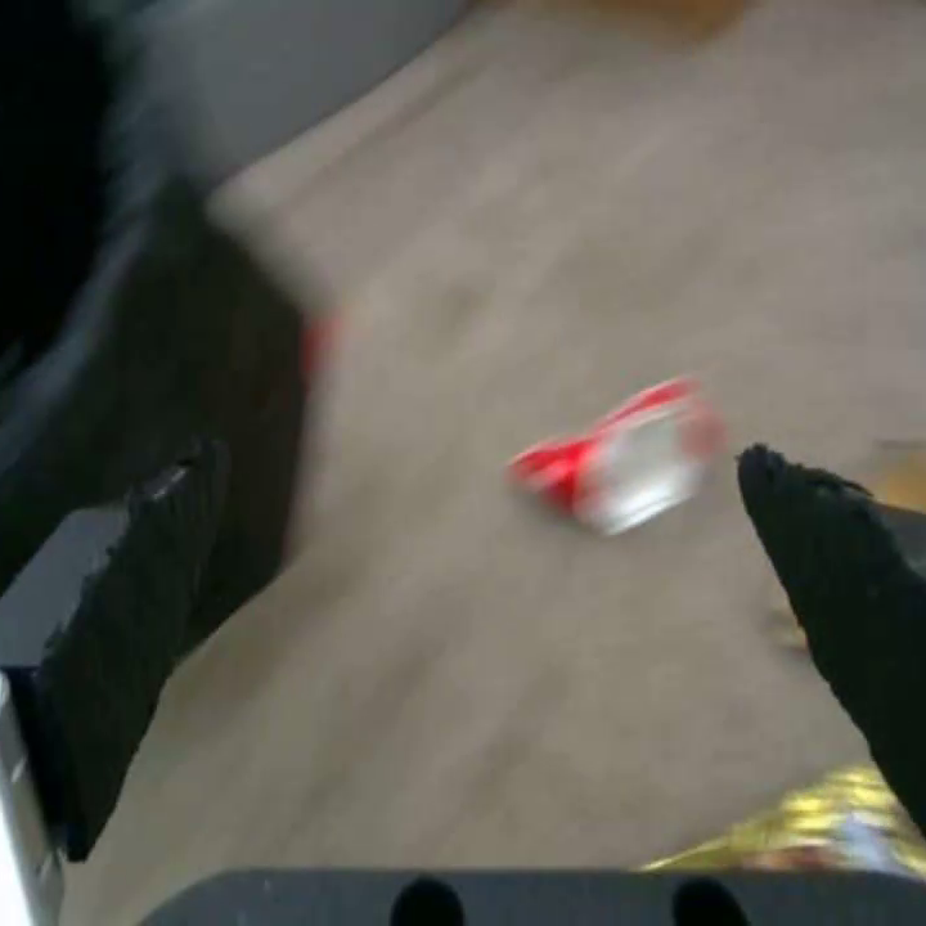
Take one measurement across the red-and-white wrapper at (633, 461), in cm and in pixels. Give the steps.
Actual size ≈ 17.2 cm
Edge pixels: (551, 503), (716, 420)
Apparent size = √((716 − 551)² + (503 − 420)²) = 185 px
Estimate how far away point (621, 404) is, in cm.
59.9
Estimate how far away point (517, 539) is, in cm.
53.1
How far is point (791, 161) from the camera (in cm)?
78.5
